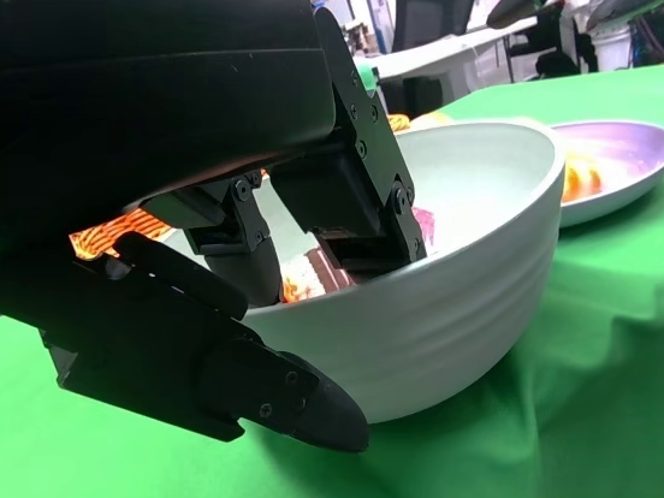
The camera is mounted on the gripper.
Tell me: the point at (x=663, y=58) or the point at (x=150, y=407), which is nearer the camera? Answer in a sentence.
Out of the point at (x=663, y=58) and the point at (x=150, y=407), closest to the camera is the point at (x=150, y=407).
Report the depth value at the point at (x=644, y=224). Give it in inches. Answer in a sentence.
The camera is separated from the point at (x=644, y=224) by 11.5 inches.
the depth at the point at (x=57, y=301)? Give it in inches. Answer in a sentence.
Along the camera's viewing axis, the point at (x=57, y=301) is 3.4 inches out.
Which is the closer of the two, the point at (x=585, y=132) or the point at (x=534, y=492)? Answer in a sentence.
Depth-wise, of the point at (x=585, y=132) and the point at (x=534, y=492), the nearer is the point at (x=534, y=492).
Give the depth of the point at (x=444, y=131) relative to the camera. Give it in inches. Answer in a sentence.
Along the camera's viewing axis, the point at (x=444, y=131) is 12.0 inches out.
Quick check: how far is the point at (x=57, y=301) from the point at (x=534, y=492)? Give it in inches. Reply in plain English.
Straight-line distance, the point at (x=57, y=301) to the point at (x=534, y=492): 6.6 inches.
